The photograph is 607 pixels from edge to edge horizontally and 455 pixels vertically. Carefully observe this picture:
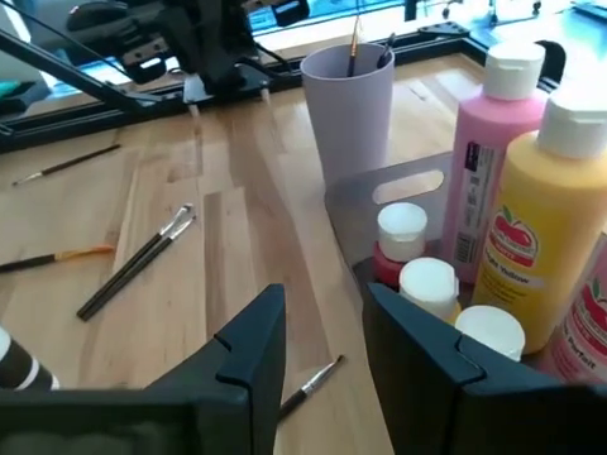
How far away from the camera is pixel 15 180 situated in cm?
52.3

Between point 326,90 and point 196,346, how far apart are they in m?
0.22

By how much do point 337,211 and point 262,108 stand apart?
1.111ft

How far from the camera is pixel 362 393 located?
0.26m

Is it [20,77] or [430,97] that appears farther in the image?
[20,77]

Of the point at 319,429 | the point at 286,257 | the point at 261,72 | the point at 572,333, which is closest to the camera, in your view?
the point at 572,333

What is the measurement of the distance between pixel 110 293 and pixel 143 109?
34.0cm

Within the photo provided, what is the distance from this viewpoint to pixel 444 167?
30.5 cm

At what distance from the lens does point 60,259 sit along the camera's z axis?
39.4cm

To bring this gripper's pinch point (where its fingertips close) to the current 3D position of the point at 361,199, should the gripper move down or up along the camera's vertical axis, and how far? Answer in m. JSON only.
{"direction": "up", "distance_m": 0.039}

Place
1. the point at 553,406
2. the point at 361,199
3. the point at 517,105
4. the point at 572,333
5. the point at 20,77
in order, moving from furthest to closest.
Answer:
1. the point at 20,77
2. the point at 361,199
3. the point at 517,105
4. the point at 572,333
5. the point at 553,406

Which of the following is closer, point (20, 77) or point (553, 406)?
point (553, 406)

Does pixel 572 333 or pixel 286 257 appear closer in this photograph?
pixel 572 333

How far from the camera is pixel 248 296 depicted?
33.2 cm

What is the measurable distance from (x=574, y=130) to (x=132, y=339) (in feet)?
1.02

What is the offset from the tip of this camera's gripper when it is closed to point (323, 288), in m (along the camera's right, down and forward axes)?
(0.008, 0.030, 0.219)

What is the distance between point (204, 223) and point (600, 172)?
1.063 feet

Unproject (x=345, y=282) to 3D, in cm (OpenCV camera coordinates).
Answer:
(3.4, 4.4, 33.1)

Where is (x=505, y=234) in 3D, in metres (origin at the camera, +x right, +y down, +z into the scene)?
(0.103, 0.004, 0.212)

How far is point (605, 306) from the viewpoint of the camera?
0.541ft

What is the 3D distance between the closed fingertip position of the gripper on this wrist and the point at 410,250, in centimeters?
12.5

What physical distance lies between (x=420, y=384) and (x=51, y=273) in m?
0.41

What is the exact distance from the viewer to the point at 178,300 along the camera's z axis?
338 millimetres

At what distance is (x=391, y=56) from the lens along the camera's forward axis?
1.093 feet

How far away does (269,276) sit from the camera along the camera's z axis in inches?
13.61

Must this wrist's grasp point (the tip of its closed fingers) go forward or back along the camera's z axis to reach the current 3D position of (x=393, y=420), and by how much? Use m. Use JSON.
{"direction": "back", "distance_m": 0.026}

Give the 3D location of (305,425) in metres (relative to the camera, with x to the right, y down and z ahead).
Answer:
(0.001, 0.122, 0.251)
